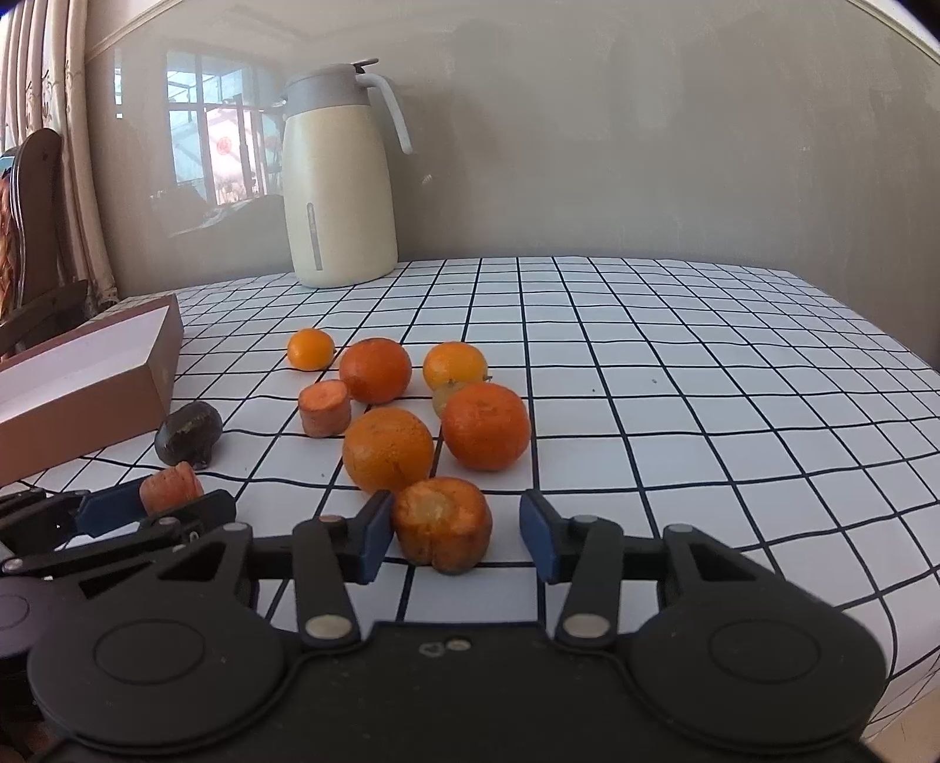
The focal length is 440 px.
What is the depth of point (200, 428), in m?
0.20
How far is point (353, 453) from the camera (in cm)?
17.6
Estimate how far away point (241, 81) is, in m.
0.47
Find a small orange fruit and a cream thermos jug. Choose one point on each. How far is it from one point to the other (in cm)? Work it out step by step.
Small orange fruit: pixel (386, 446), depth ≈ 17.2 cm
Cream thermos jug: pixel (338, 189), depth ≈ 43.3 cm
Gap across the image ≈ 27.2 cm
Depth gap = 43.3 − 17.2 = 26.1 cm
Total distance = √(gap across the image² + depth gap²) = √(27.2² + 26.1²) = 37.7 cm
